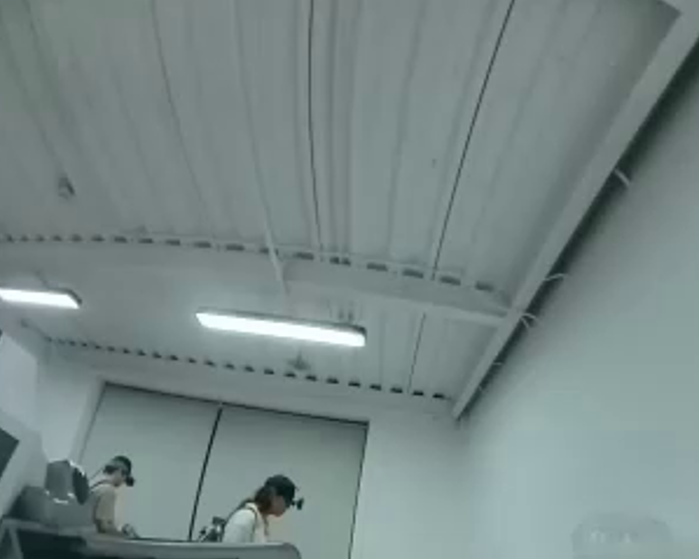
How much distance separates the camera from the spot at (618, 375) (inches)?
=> 39in
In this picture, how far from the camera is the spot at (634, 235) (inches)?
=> 45in
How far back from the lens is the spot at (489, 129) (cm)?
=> 156cm
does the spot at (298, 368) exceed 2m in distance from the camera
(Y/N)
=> Y
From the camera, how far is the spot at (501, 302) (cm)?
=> 219cm
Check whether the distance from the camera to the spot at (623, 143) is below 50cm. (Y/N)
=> N
